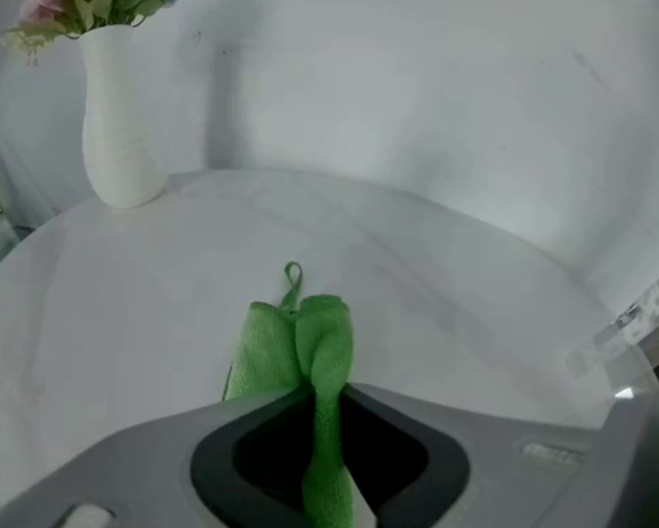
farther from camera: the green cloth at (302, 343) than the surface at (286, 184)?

No

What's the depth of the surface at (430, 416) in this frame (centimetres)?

The camera is 6.4cm from the surface at (430, 416).

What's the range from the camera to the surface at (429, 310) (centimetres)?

About 16.6cm.

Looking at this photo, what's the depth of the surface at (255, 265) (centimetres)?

It's roughly 16.9cm from the lens.

